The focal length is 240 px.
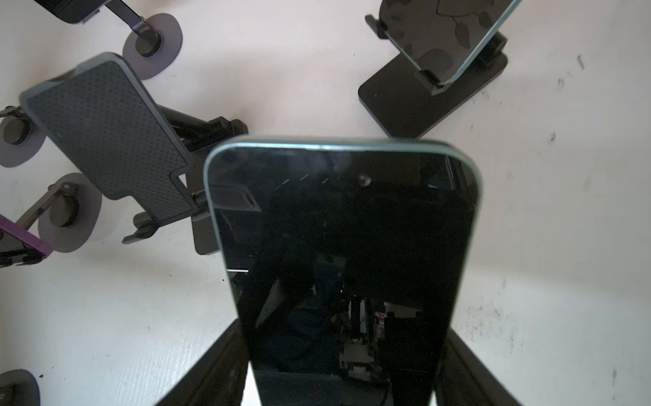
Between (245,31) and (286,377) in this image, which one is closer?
(286,377)

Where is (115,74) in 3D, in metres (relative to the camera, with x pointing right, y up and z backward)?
(-0.112, 0.064, -0.134)

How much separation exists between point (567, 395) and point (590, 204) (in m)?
0.126

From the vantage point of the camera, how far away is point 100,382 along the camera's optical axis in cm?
24.7

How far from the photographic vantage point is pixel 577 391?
6.06 inches

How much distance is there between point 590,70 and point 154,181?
1.119 feet

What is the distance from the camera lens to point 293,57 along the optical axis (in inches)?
9.88

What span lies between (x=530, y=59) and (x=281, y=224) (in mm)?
255

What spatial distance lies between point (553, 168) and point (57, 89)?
1.075ft

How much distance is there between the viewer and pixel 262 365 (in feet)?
0.311

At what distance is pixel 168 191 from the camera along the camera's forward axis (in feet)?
0.561

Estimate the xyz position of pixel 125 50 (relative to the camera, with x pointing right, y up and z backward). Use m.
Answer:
(-0.250, 0.180, -0.312)

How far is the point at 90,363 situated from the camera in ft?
0.829

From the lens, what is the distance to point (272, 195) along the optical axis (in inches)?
2.54

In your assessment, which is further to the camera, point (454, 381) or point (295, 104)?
point (295, 104)

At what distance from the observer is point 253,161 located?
0.061 metres

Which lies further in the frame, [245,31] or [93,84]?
[245,31]
